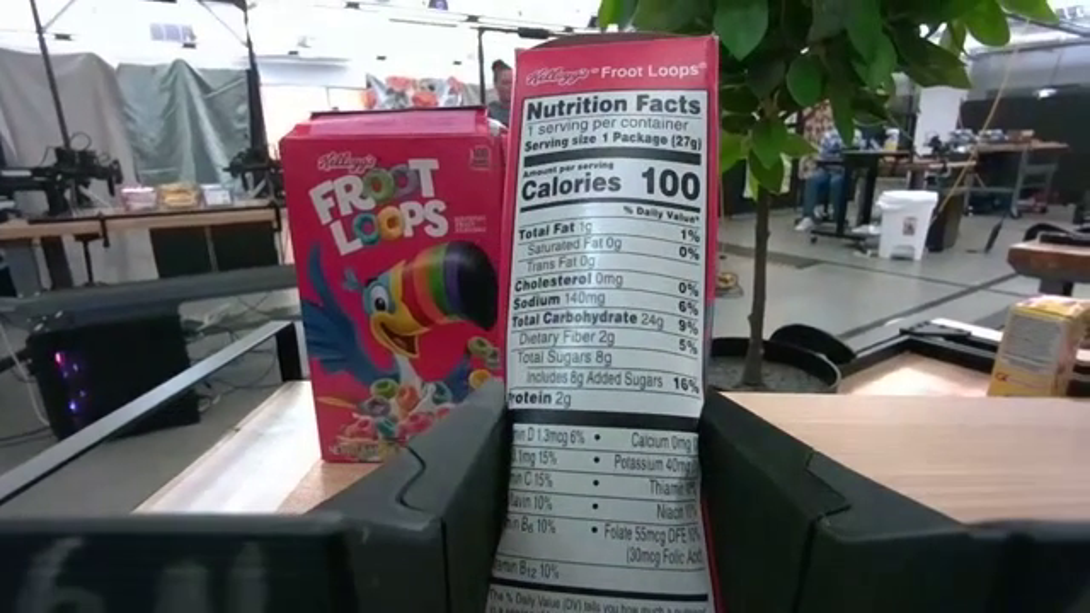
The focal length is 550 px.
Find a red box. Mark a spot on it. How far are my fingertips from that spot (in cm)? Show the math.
Where the fingertips would meet: at (599, 407), depth ≈ 11.0 cm
Red box: at (610, 324), depth ≈ 8.7 cm
Forward = object depth − fingertip depth = 8.7 − 11.0 = -2.3 cm
Right of the fingertips ≈ 0.0 cm
Down from the fingertips ≈ -1.7 cm
Straight-line distance = √(forward² + right² + down²) = √((-2.3)² + 0.0² + (-1.7)²) = 2.9 cm
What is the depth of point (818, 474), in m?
0.068
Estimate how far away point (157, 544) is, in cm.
3.5
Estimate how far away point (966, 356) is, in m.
0.577
